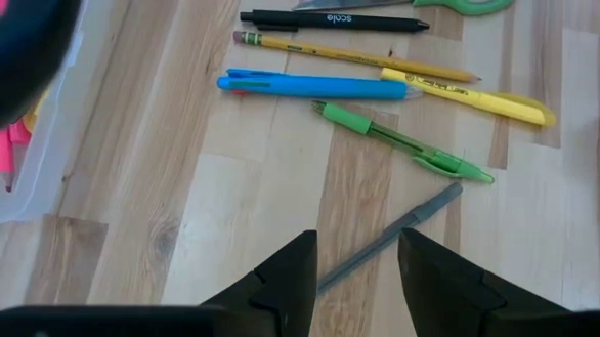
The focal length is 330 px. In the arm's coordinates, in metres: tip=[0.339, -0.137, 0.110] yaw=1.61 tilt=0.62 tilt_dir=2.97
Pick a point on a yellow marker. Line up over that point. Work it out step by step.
Yellow marker: pixel (515, 107)
Spot straight below the gripper: (320, 260)
Offset right in the image ≈ 0.146 m
Offset up in the image ≈ 0.113 m
Image right, in the arm's axes = (cos(yaw), sin(yaw)) = (cos(1.61), sin(1.61)) = (-0.039, 0.999)
Image up, in the arm's axes = (-sin(yaw), cos(yaw)) = (-0.999, -0.039)
Move = offset right · image right + offset up · image up = 0.146 · (-0.039, 0.999) + 0.113 · (-0.999, -0.039) = (-0.119, 0.141) m
New position = tip + move = (0.339, -0.137) + (-0.119, 0.141) = (0.220, 0.004) m
Length of the move = √((-0.119)² + 0.141²) = 0.185 m
Lined up already (within 0.02 m)? 0.185 ≥ 0.02, so no
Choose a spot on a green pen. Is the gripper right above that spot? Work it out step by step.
Green pen: pixel (431, 158)
Spot straight below the gripper: (320, 260)
Offset right in the image ≈ 0.078 m
Offset up in the image ≈ 0.071 m
Image right, in the arm's axes = (cos(yaw), sin(yaw)) = (cos(1.61), sin(1.61)) = (-0.039, 0.999)
Image up, in the arm's axes = (-sin(yaw), cos(yaw)) = (-0.999, -0.039)
Move = offset right · image right + offset up · image up = 0.078 · (-0.039, 0.999) + 0.071 · (-0.999, -0.039) = (-0.074, 0.075) m
New position = tip + move = (0.339, -0.137) + (-0.074, 0.075) = (0.265, -0.062) m
Length of the move = √((-0.074)² + 0.075²) = 0.105 m
Lined up (within 0.02 m)? 0.105 ≥ 0.02, so no
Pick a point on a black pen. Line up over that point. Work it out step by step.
Black pen: pixel (269, 19)
Spot straight below the gripper: (320, 260)
Offset right in the image ≈ -0.041 m
Offset up in the image ≈ 0.175 m
Image right, in the arm's axes = (cos(yaw), sin(yaw)) = (cos(1.61), sin(1.61)) = (-0.039, 0.999)
Image up, in the arm's axes = (-sin(yaw), cos(yaw)) = (-0.999, -0.039)
Move = offset right · image right + offset up · image up = -0.041 · (-0.039, 0.999) + 0.175 · (-0.999, -0.039) = (-0.173, -0.048) m
New position = tip + move = (0.339, -0.137) + (-0.173, -0.048) = (0.166, -0.185) m
Length of the move = √((-0.173)² + (-0.048)²) = 0.180 m
Lined up already (within 0.02 m)? 0.180 ≥ 0.02, so no
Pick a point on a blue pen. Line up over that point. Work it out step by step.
Blue pen: pixel (244, 81)
Spot straight below the gripper: (320, 260)
Offset right in the image ≈ -0.055 m
Offset up in the image ≈ 0.119 m
Image right, in the arm's axes = (cos(yaw), sin(yaw)) = (cos(1.61), sin(1.61)) = (-0.039, 0.999)
Image up, in the arm's axes = (-sin(yaw), cos(yaw)) = (-0.999, -0.039)
Move = offset right · image right + offset up · image up = -0.055 · (-0.039, 0.999) + 0.119 · (-0.999, -0.039) = (-0.117, -0.060) m
New position = tip + move = (0.339, -0.137) + (-0.117, -0.060) = (0.222, -0.197) m
Length of the move = √((-0.117)² + (-0.060)²) = 0.131 m
Lined up already (within 0.02 m)? 0.131 ≥ 0.02, so no
